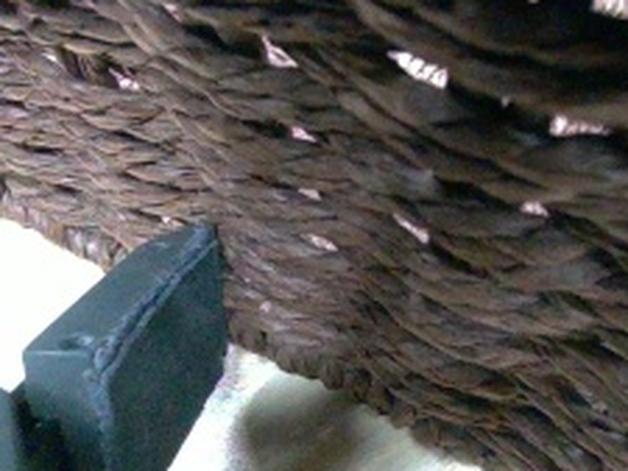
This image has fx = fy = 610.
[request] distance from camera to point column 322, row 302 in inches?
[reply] 3.7 inches
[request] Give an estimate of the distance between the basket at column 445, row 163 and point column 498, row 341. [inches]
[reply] 1.3 inches
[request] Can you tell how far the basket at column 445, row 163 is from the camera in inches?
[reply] 1.7 inches
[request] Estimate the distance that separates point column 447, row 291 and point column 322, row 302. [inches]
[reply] 1.3 inches
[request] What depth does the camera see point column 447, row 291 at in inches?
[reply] 2.5 inches
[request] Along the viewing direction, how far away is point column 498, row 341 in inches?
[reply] 2.7 inches
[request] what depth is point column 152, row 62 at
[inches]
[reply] 2.5 inches
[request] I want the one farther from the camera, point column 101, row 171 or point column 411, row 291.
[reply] point column 101, row 171
